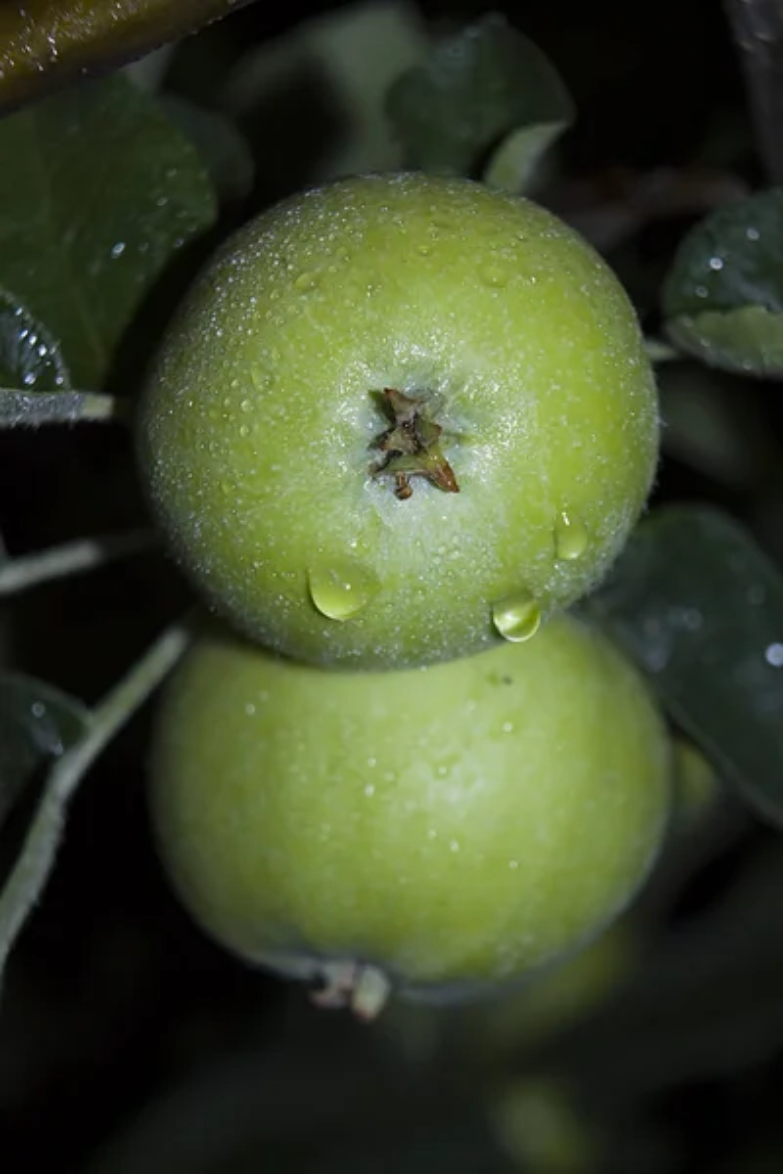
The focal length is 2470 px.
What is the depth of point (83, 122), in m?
0.318
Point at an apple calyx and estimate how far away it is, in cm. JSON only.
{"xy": [412, 447], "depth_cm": 26.4}
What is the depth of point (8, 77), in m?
0.273
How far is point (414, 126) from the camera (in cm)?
35.1
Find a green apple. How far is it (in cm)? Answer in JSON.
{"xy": [410, 809], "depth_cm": 31.3}
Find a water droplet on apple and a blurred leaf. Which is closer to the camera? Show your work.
Water droplet on apple: pixel (341, 587), depth ≈ 27.1 cm
Blurred leaf: pixel (480, 104), depth ≈ 34.6 cm
Comparison: 27.1 < 34.6
Closer to the camera: water droplet on apple
